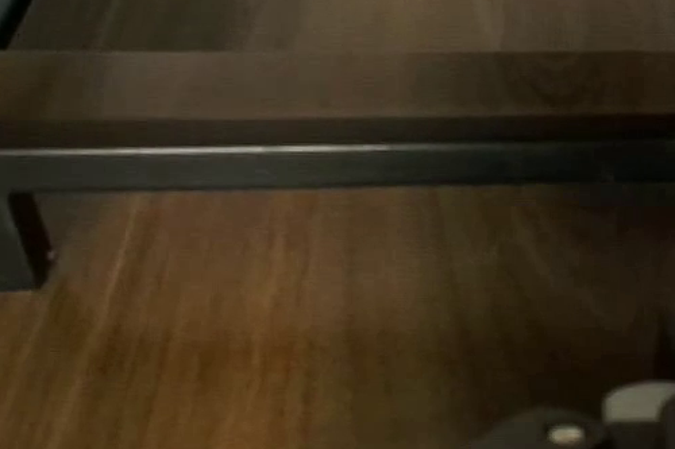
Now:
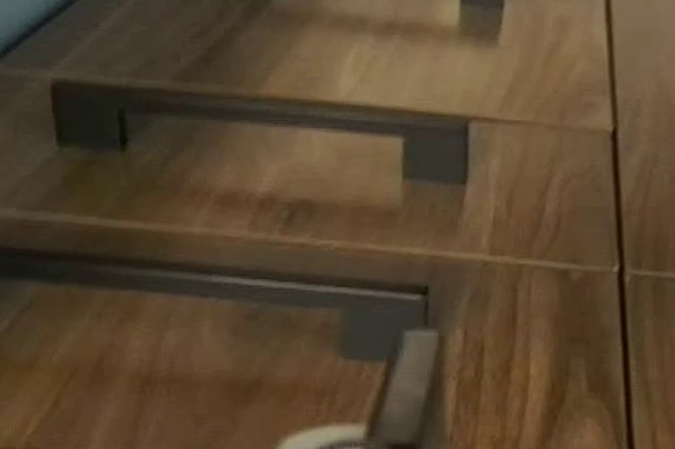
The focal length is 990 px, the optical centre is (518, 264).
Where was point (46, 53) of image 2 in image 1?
[72, 14]
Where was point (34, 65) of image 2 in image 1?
[64, 38]
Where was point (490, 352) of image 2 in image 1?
out of view
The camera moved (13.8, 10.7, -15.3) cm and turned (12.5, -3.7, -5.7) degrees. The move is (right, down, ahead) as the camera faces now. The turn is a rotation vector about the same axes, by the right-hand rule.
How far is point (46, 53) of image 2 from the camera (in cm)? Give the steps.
Same point in image 1: (72, 14)
Lens distortion: small
Corrected for the turn = (72, 14) rotated by (-12.5, 3.7, 5.7) degrees = (175, 201)
Parallax in y = 201 - 53 = 148 px
Pixels from centre = 201 - 264 = -63 px
Depth = (focal length * move down - pixels from centre * move ahead) / parallax = (990 * 10.7 - (-63) * (-15.3)) / 148 = (10593 - 963.9) / 148 = 9629.1 / 148 = 65.1 cm
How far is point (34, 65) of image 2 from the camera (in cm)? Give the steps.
Same point in image 1: (64, 38)
Lens distortion: small
Corrected for the turn = (64, 38) rotated by (-12.5, 3.7, 5.7) degrees = (164, 222)
Parallax in y = 222 - 65 = 157 px
Pixels from centre = 222 - 264 = -42 px
Depth = (focal length * move down - pixels from centre * move ahead) / parallax = (990 * 10.7 - (-42) * (-15.3)) / 157 = (10593 - 642.6) / 157 = 9950.4 / 157 = 63.4 cm
